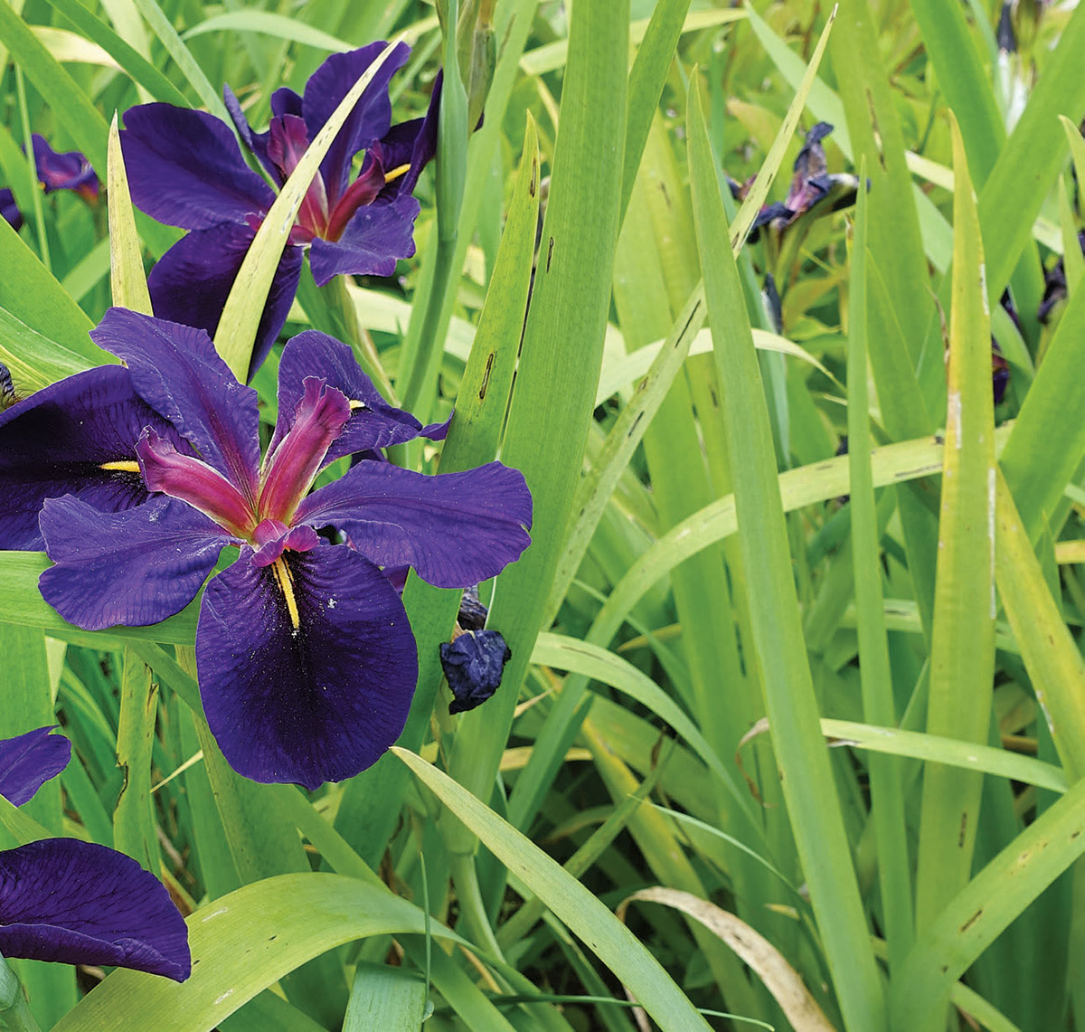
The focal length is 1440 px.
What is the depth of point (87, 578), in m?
0.326
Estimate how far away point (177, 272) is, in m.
0.442
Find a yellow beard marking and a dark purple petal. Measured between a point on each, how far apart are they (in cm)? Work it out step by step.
Yellow beard marking: at (287, 590), depth ≈ 34.7 cm
Dark purple petal: at (305, 664), depth ≈ 34.1 cm
Gap in the image plane ≈ 1.8 cm
Depth gap = 34.7 - 34.1 = 0.6 cm
Distance = sqrt(gap in the image plane^2 + depth gap^2) = sqrt(1.8^2 + 0.6^2) = 1.9 cm
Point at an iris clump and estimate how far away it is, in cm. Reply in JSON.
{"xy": [240, 199], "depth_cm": 47.1}
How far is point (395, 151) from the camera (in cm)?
48.3
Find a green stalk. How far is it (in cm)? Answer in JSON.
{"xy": [874, 614], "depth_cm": 46.3}
